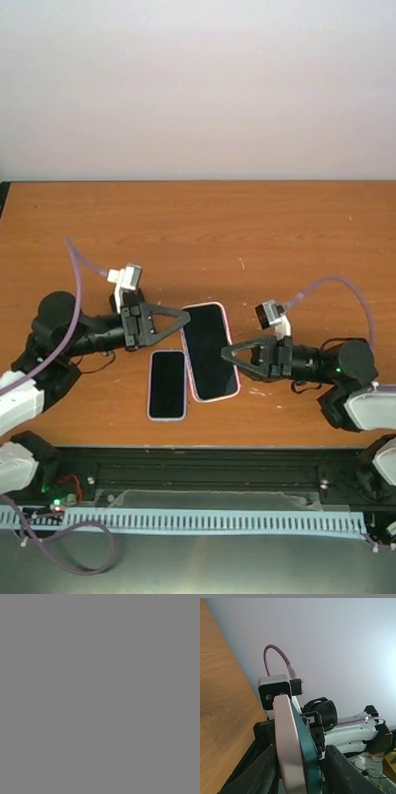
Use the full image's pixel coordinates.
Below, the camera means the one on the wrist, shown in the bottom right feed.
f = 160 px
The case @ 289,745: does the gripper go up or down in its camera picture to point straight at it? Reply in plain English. Up, toward the case @ 289,745.
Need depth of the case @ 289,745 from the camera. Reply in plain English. The depth is 78mm.
